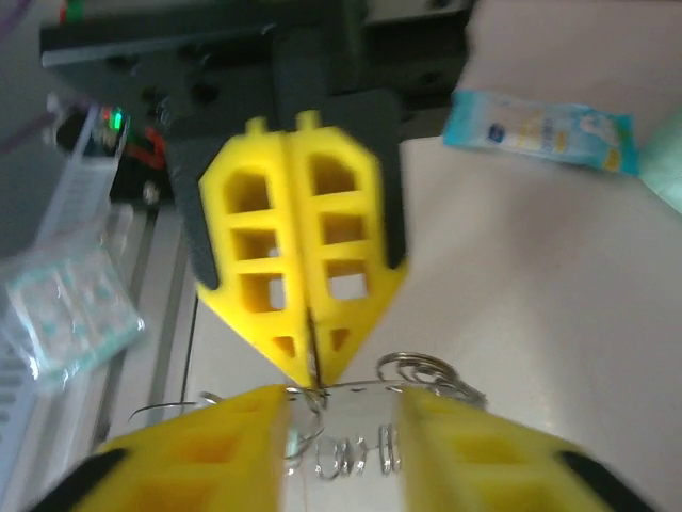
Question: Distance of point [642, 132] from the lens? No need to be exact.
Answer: I'd say 42 centimetres.

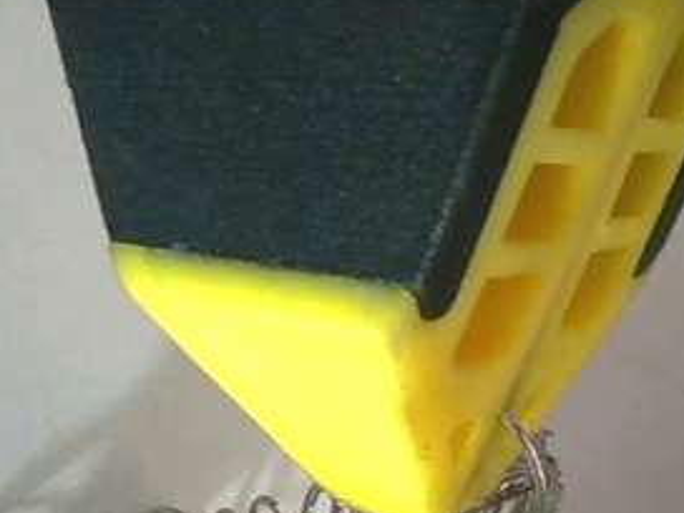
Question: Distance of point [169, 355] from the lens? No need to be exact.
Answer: I'd say 29 centimetres.

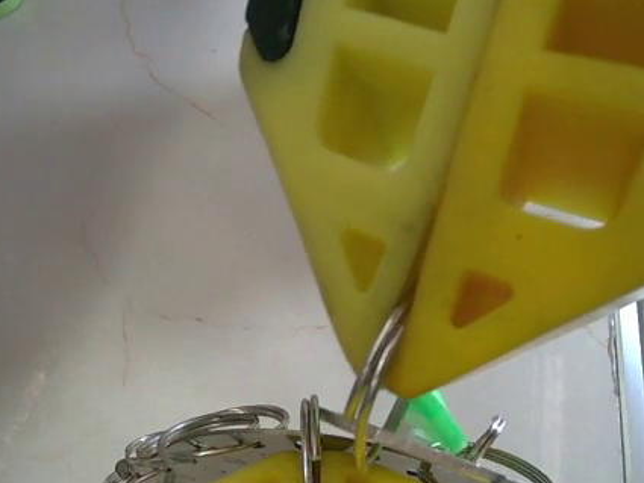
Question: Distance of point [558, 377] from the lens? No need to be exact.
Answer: I'd say 27 centimetres.

